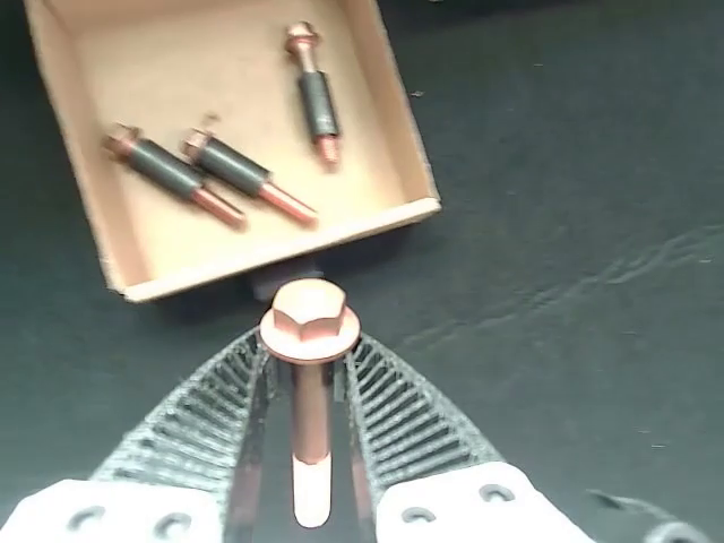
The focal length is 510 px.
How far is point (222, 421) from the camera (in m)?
0.09
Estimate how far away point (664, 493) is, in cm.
29.5
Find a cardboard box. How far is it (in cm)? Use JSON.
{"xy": [152, 65], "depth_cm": 26.8}
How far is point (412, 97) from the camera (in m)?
0.29
